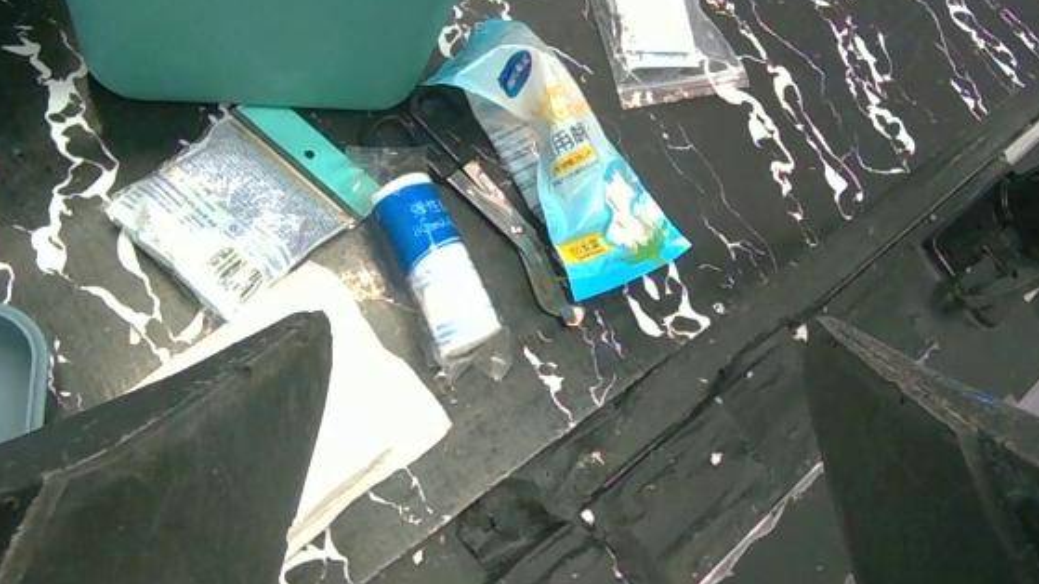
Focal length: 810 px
Prompt: To slide the gauze packet at (223, 211) to the horizontal centre of the photo, which way should it move, right or left?
1: right
2: left
Response: 1

Prompt: If the image were flipped left-to-right, on which side of the gauze packet at (223, 211) would the wrapped tube be, left or right?
1: right
2: left
Response: 2

